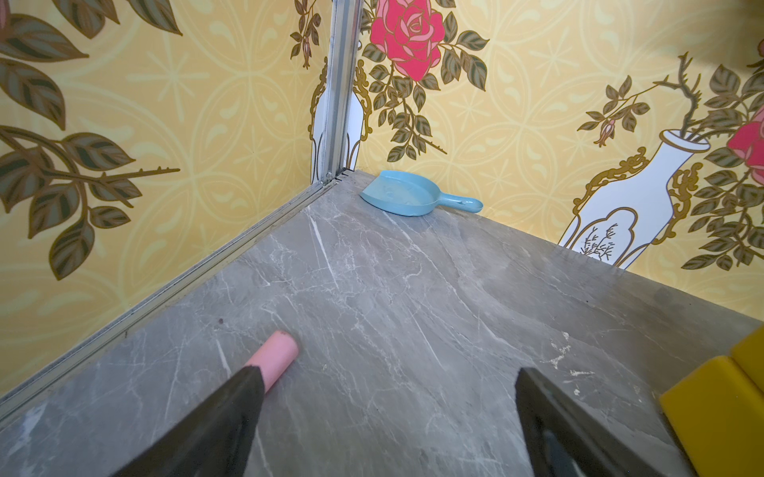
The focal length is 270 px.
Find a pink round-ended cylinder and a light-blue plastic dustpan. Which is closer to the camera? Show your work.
Pink round-ended cylinder: pixel (277, 357), depth ≈ 19.7 cm
Light-blue plastic dustpan: pixel (401, 196), depth ≈ 45.7 cm
Comparison: 19.7 < 45.7
Closer to the camera: pink round-ended cylinder
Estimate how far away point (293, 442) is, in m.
0.175
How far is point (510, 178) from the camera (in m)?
0.480
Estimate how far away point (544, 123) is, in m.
0.429
